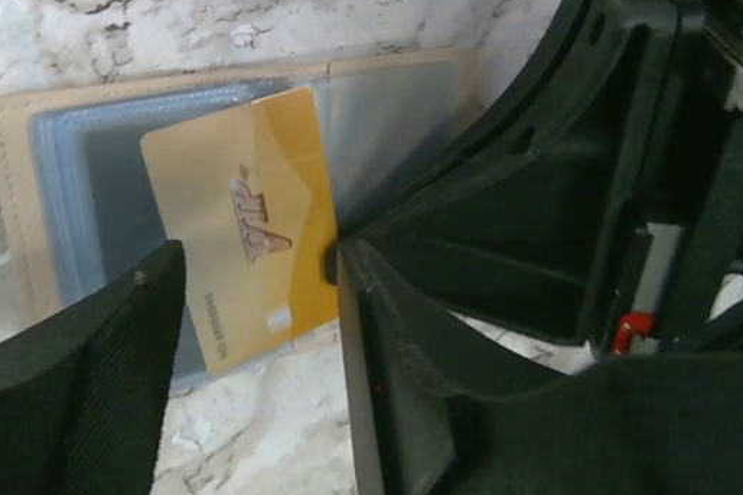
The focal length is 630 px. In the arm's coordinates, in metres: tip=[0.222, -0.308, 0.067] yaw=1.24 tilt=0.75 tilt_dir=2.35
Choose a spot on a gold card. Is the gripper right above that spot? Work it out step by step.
Gold card: at (237, 171)
Going straight down, the gripper lands at: (203, 203)
Gap right in the image ~ 0.012 m
Gap up in the image ~ 0.009 m
Image right, in the arm's axes = (cos(yaw), sin(yaw)) = (cos(1.24), sin(1.24)) = (0.325, 0.946)
Image up, in the arm's axes = (-sin(yaw), cos(yaw)) = (-0.946, 0.325)
Move = gap right * image right + gap up * image up = 0.012 * (0.325, 0.946) + 0.009 * (-0.946, 0.325) = (-0.005, 0.014) m
Goal = tip + move = (0.222, -0.308) + (-0.005, 0.014) = (0.217, -0.294) m
Length of the move = sqrt((-0.005)**2 + 0.014**2) = 0.015 m
Lined up (within 0.02 m)? 0.015 < 0.02, so yes
